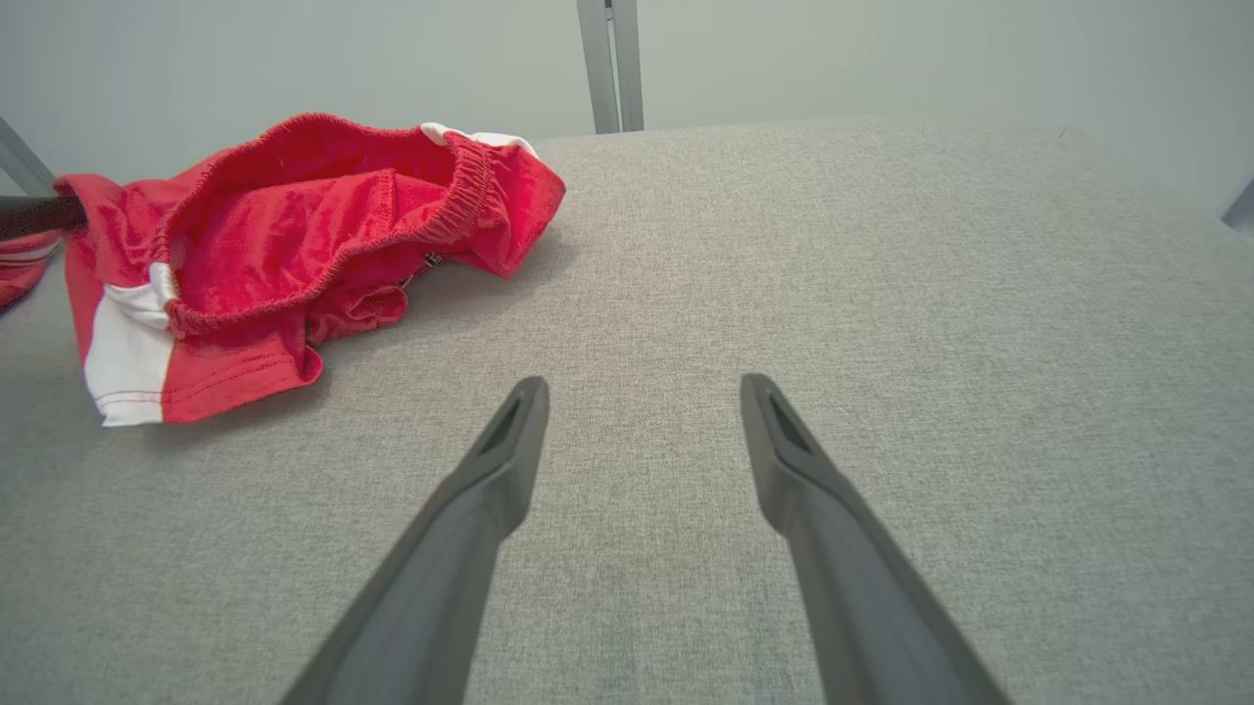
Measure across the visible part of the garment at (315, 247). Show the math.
Physical size ≈ 11.7 cm
Edge pixels: (283, 124), (339, 336)
Size in pixels = √((339 − 283)² + (336 − 124)²) = 219 px
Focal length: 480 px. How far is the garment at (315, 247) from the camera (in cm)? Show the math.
Depth = focal length × physical size ÷ size in pixels = 480 × 11.7 ÷ 219 = 25.6 cm
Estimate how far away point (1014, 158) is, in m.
0.357
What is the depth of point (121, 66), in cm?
67.7
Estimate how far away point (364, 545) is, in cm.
19.6
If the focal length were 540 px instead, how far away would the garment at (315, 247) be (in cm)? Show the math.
Depth = focal length × physical size ÷ size in pixels = 540 × 11.7 ÷ 219 = 28.8 cm
